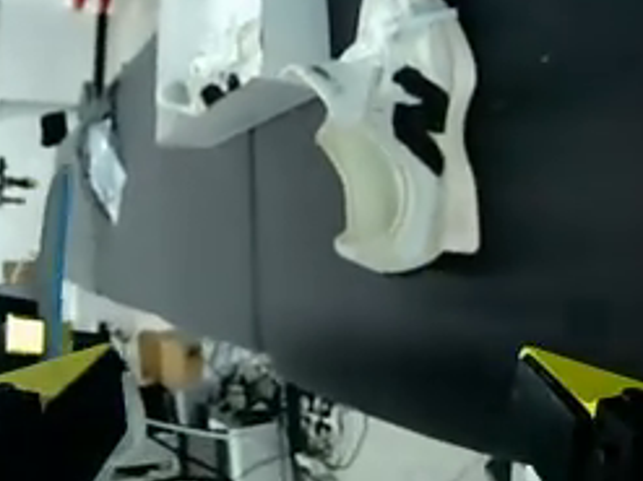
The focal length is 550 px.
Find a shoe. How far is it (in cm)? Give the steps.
Pixel: (396, 94)
Opposite edges: (317, 143), (470, 101)
Apparent size = sqrt((470 - 317)^2 + (143 - 101)^2) = 159 px
True size ≈ 14.4 cm
Depth = focal length * true size / apparent size = 550 * 14.4 / 159 = 49.8 cm
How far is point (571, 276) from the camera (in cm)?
39.9
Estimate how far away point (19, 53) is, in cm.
428.2
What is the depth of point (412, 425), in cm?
53.7
